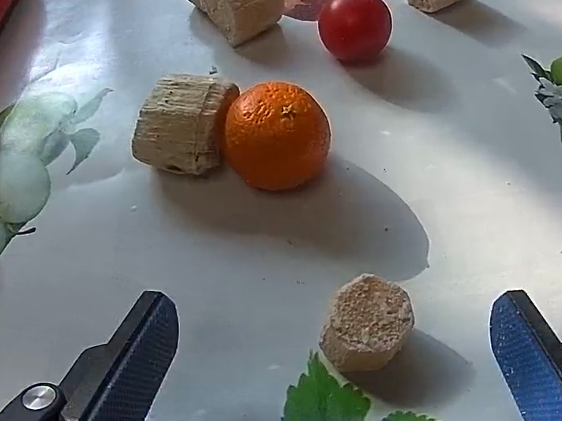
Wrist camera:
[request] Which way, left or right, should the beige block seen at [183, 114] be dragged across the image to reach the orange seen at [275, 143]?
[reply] Right
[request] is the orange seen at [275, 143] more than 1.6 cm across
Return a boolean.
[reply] True
